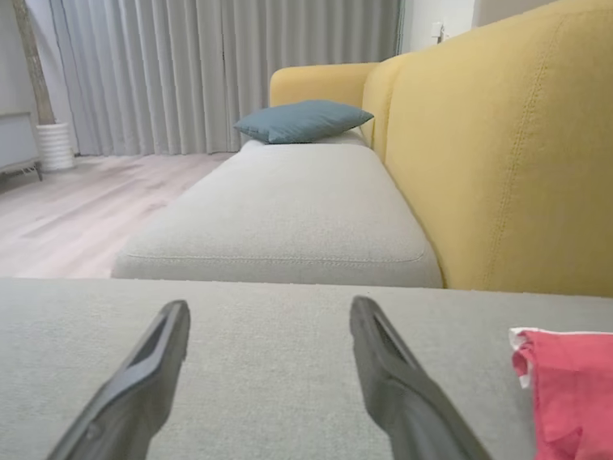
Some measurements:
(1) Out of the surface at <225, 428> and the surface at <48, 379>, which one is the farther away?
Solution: surface at <48, 379>
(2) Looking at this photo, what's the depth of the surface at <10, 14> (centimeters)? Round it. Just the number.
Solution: 299
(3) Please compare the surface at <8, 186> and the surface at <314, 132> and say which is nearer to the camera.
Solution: surface at <314, 132>
